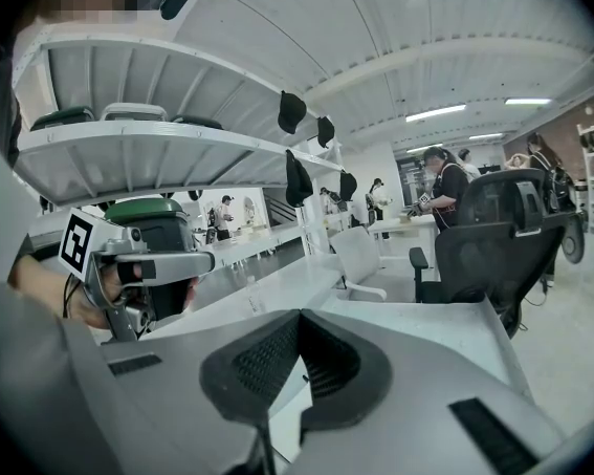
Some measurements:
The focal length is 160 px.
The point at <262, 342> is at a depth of seven centimetres.
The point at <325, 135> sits one hundred six centimetres from the camera.
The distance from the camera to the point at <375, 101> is two hundred fourteen centimetres.
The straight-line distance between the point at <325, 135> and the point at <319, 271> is one hundred five centimetres.
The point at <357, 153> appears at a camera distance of four hundred thirty-four centimetres.
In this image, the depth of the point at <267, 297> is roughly ninety-four centimetres.
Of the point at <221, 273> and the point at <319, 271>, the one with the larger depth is the point at <221, 273>.
